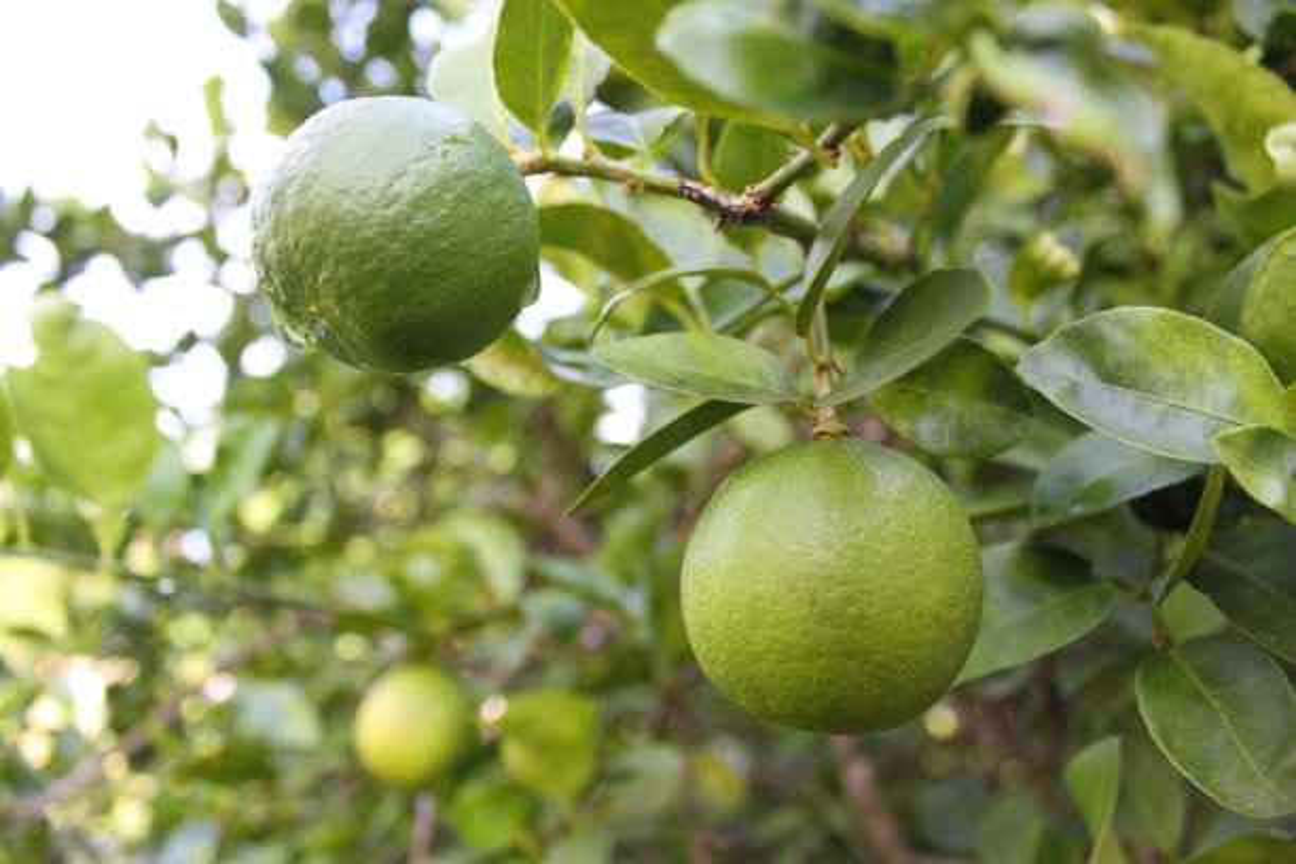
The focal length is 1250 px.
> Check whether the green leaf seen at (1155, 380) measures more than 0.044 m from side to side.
no
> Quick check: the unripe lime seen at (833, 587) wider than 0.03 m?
yes
